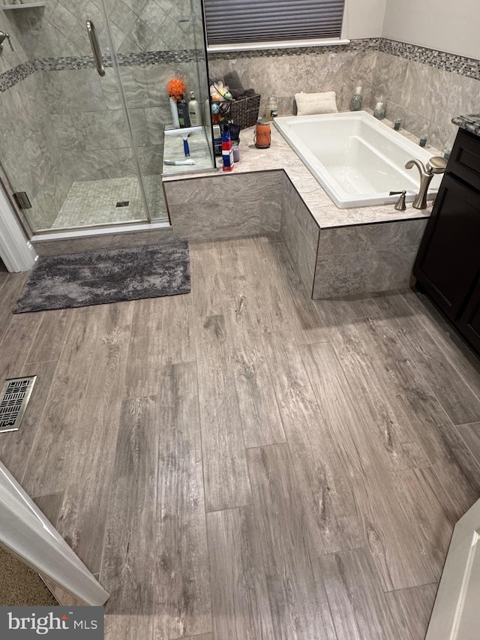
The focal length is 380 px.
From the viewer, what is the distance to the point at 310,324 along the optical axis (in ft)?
6.74

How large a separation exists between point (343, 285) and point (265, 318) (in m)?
0.50

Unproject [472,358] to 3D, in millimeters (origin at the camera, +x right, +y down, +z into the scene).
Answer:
(1132, 186, 1838)

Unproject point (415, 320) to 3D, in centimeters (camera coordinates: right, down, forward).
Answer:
(96, 0, 206)

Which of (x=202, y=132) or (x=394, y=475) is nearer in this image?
(x=394, y=475)

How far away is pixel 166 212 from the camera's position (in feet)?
8.80

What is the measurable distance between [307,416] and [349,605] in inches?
26.1

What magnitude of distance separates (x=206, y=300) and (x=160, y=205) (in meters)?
0.99

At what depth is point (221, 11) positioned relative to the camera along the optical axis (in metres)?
2.78

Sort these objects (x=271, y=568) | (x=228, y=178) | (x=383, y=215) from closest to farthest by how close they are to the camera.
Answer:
(x=271, y=568) < (x=383, y=215) < (x=228, y=178)

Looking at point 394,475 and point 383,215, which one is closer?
point 394,475

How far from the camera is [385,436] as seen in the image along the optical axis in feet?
5.05

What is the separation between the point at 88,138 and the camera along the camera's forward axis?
10.5ft

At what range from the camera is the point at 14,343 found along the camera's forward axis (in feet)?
6.64

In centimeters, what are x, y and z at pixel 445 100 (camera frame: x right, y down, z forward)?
(134, -142, 246)

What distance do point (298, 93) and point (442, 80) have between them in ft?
3.78

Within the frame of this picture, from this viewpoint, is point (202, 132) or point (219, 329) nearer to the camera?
point (219, 329)

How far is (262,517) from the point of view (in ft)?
4.37

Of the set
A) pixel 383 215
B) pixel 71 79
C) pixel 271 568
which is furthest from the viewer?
pixel 71 79

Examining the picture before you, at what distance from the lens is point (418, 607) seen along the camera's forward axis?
3.69ft

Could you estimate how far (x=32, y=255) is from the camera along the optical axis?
2.58 m

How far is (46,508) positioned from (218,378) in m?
0.84

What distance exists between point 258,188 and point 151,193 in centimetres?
83
